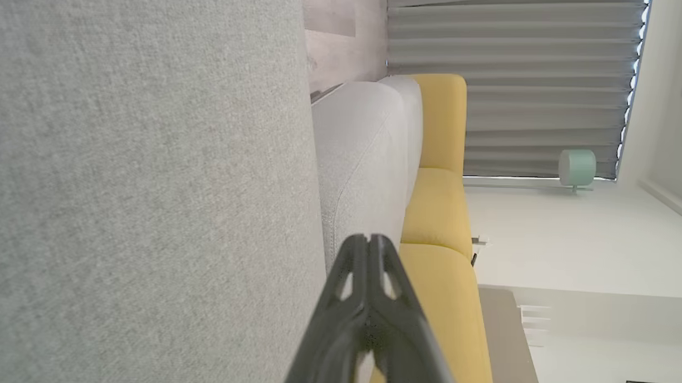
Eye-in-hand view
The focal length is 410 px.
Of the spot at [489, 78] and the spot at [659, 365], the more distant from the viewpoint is the spot at [489, 78].
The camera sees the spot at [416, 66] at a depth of 3.56 m.
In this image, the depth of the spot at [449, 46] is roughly 3.46 m.
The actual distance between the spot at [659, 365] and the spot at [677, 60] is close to 2.52 m.
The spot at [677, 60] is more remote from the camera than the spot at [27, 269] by 2.89 m.
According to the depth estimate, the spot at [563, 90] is 3.34 m from the camera.
